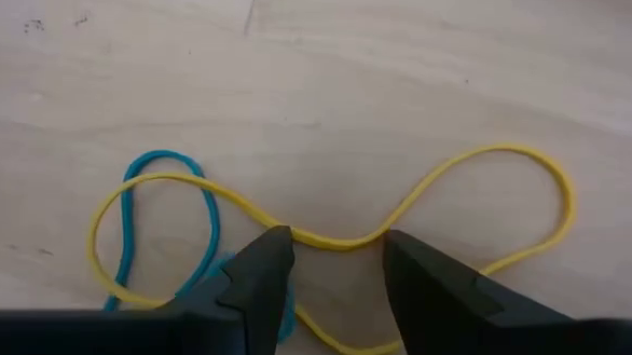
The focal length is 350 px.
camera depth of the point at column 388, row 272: 9.9 cm
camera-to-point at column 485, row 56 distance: 11.4 cm
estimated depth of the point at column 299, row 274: 10.7 cm
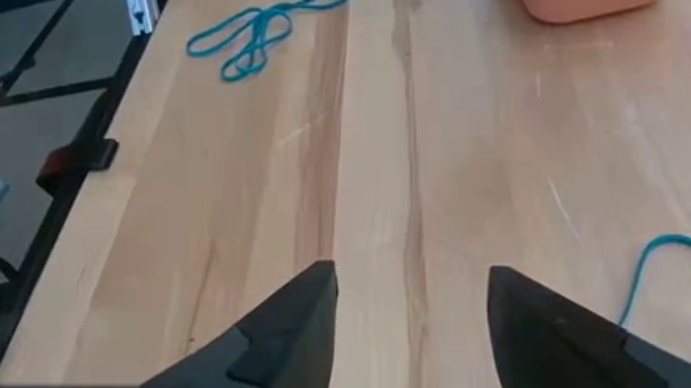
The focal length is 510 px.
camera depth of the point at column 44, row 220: 34.4 cm
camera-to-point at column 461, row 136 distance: 29.2 cm
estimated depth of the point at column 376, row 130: 31.3 cm
